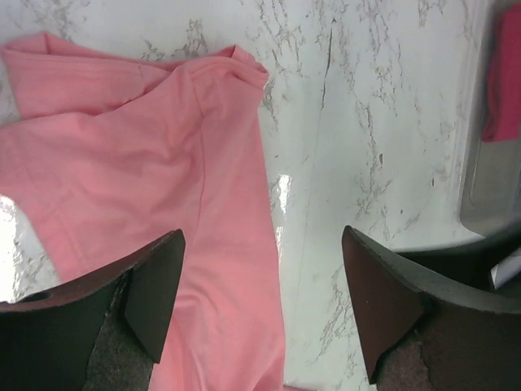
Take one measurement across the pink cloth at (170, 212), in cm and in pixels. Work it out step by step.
Actual span ≈ 21.6 cm
Edge pixels: (25, 212), (269, 212)
Apparent span = 269 - 25 = 244 px
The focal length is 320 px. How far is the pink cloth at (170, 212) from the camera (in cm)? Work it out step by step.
Distance from the camera = focal length * actual span / apparent span = 320 * 21.6 / 244 = 28.3 cm
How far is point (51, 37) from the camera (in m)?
0.232
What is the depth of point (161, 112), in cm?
27.5
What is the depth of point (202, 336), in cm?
33.3
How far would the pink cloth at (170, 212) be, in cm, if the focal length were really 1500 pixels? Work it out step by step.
Distance from the camera = focal length * actual span / apparent span = 1500 * 21.6 / 244 = 132.8 cm
